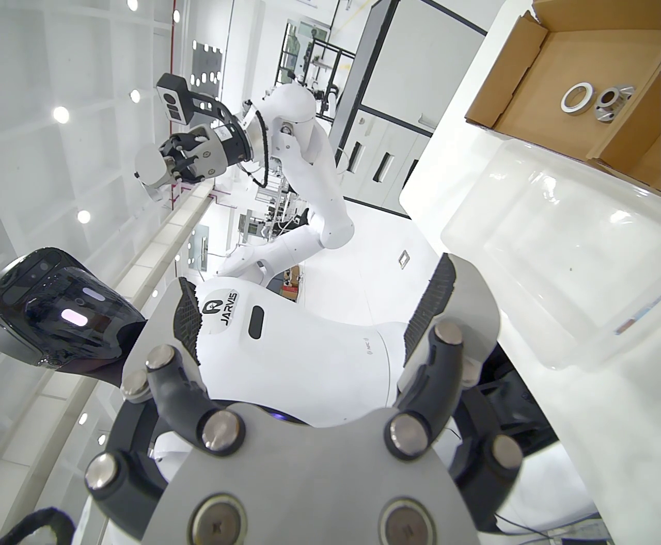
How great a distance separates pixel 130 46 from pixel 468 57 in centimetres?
522.3

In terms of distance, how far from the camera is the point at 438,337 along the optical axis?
0.238 ft

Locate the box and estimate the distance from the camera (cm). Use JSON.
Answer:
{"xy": [508, 76], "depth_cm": 46.4}

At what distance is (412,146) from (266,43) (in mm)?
4971

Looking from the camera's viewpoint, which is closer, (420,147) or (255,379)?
(255,379)

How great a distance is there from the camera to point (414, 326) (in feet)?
0.294

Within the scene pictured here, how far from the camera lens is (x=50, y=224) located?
3199mm

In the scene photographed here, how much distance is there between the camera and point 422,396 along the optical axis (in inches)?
2.44

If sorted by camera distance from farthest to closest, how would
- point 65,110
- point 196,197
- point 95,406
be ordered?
1. point 196,197
2. point 95,406
3. point 65,110

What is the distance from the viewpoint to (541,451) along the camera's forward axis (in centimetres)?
55.8

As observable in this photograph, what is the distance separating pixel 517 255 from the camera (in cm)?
41.8

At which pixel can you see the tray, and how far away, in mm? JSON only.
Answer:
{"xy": [541, 233], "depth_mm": 383}

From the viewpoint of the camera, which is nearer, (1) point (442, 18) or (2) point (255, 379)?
(2) point (255, 379)

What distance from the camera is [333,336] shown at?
0.485 m

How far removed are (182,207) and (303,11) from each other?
14.827ft

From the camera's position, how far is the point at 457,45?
31.44 inches

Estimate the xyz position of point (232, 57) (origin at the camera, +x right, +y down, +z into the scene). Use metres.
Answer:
(-1.557, -3.851, 4.466)

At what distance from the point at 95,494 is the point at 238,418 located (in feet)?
0.120

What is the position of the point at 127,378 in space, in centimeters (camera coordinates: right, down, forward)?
(-6.1, 3.7, 7.8)
